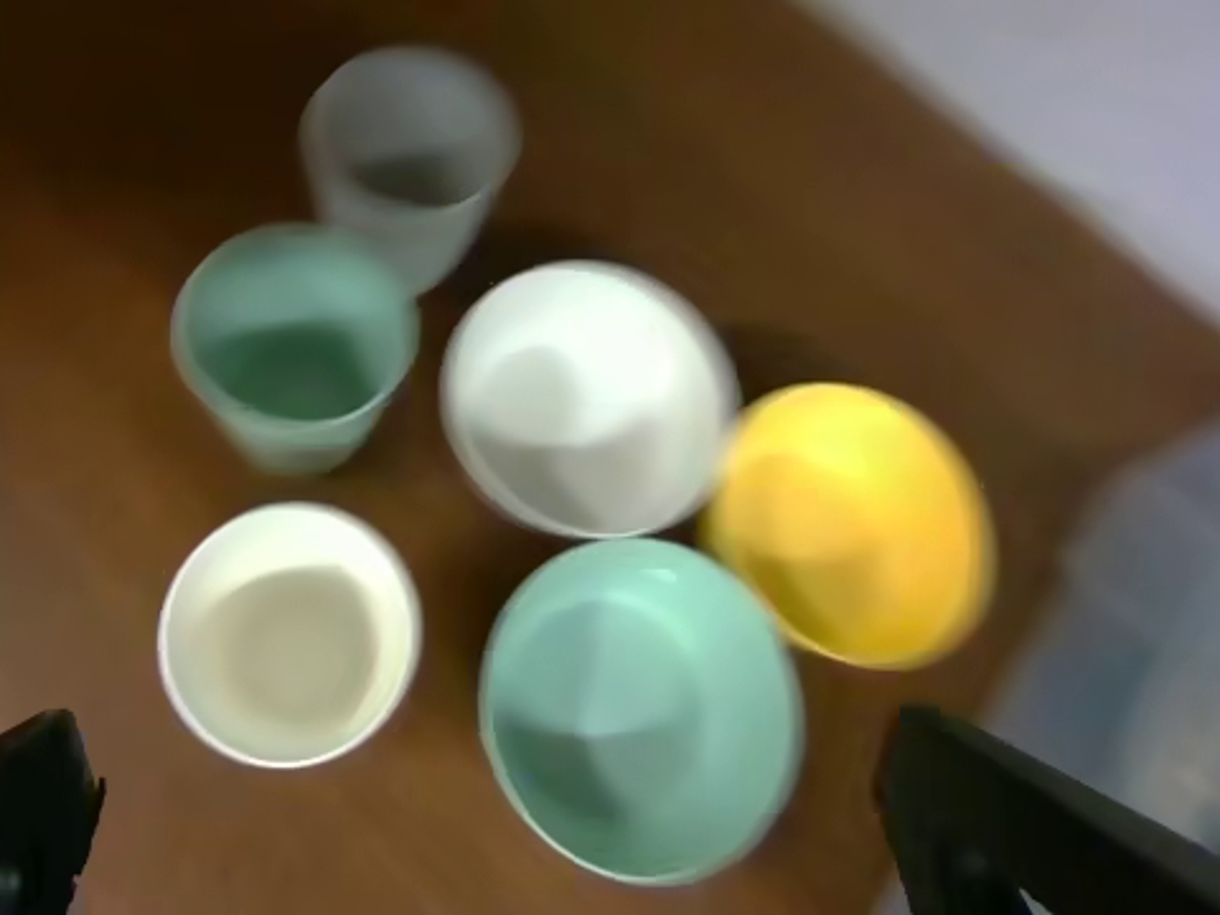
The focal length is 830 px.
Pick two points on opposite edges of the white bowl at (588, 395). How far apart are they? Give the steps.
Real span ~ 12.0 cm
Edges: (445, 353), (722, 445)
Span in pixels = sqrt((722 - 445)**2 + (445 - 353)**2) = 292 px
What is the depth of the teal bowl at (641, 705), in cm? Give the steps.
Real span ~ 12.0 cm
Edges: (481, 712), (801, 712)
Span in pixels = 801 - 481 = 320 px
Depth = focal length * real span / span in pixels = 830 * 12.0 / 320 = 31.1 cm
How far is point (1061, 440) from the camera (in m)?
0.430
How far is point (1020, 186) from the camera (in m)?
0.485
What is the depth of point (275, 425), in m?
0.267
